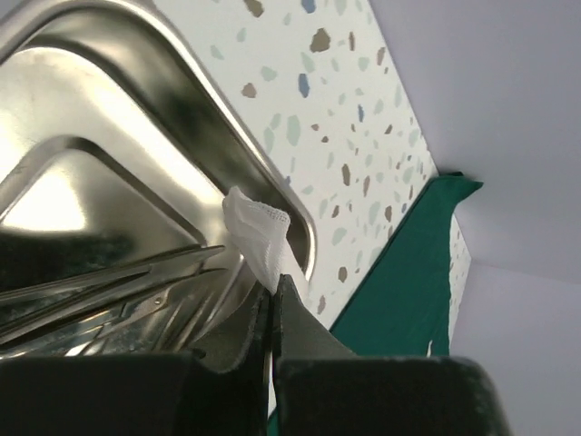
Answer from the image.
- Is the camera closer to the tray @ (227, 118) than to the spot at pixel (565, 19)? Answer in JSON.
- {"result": true}
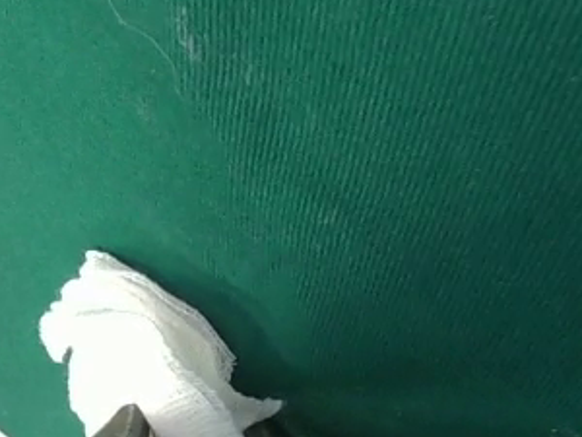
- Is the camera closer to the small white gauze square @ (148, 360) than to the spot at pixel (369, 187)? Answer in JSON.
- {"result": false}
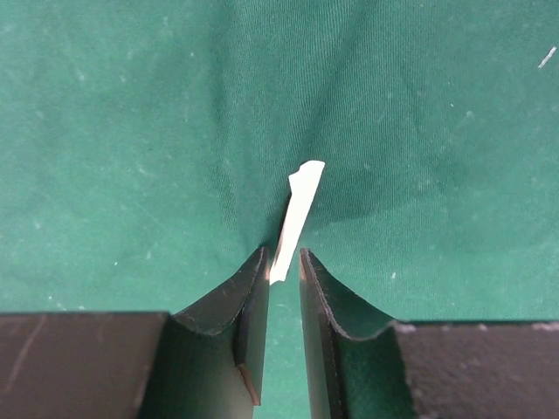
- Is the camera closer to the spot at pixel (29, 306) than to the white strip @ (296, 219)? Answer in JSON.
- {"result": false}
